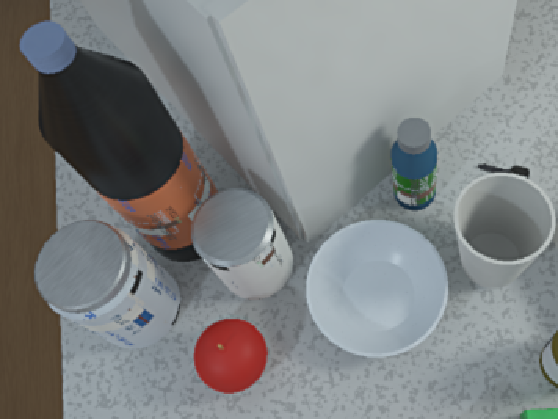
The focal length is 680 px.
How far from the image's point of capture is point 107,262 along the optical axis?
0.568m

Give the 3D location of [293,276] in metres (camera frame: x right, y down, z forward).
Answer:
(0.015, 0.067, 0.681)

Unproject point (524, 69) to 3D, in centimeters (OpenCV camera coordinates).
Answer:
(27.2, -15.5, 72.6)

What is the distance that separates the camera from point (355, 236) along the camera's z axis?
660mm

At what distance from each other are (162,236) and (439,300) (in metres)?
0.264

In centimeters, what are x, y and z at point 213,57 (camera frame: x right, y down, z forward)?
(-4.1, -9.7, 43.3)

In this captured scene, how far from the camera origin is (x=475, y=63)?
0.655 m

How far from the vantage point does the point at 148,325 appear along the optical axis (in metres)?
0.636

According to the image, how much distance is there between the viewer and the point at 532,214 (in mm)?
586

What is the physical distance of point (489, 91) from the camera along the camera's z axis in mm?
723

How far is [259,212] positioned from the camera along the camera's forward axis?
594 millimetres

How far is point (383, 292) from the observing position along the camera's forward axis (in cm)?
65.3

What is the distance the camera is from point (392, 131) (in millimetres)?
634
